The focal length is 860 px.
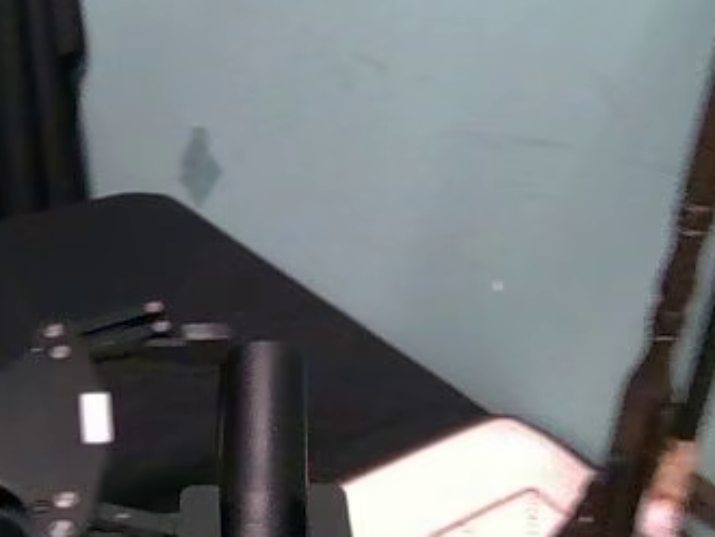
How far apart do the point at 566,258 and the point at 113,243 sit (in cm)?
37.2

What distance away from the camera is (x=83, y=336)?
320 mm

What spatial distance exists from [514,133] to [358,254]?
158 millimetres

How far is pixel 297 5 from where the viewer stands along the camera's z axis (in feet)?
1.879

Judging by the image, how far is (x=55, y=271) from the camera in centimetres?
63.4

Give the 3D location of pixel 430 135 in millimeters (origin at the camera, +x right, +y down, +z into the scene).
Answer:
(41, -79, 512)

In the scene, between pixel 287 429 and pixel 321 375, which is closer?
pixel 287 429

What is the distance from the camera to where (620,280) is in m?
0.440

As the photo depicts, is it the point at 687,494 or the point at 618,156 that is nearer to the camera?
the point at 687,494

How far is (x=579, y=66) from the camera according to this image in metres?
0.428

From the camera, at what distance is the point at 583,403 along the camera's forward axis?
476 mm

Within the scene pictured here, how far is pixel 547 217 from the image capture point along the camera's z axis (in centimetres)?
46.4

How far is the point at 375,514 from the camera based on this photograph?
43.6cm

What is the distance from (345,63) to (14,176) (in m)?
0.474

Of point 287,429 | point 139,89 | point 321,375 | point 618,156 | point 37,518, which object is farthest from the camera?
point 139,89

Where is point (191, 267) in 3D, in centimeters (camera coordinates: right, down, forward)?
(-12.8, -0.1, 64.9)

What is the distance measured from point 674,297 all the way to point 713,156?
49 mm

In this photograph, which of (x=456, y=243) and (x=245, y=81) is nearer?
(x=456, y=243)

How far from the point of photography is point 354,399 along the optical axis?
20.34 inches

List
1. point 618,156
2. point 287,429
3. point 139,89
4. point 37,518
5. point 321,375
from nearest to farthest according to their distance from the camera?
point 287,429 < point 37,518 < point 618,156 < point 321,375 < point 139,89

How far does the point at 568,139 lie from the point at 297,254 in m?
0.252

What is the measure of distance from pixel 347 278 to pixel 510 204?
0.156 m

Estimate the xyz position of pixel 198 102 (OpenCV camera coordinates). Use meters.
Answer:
(-0.133, -0.139, 0.700)
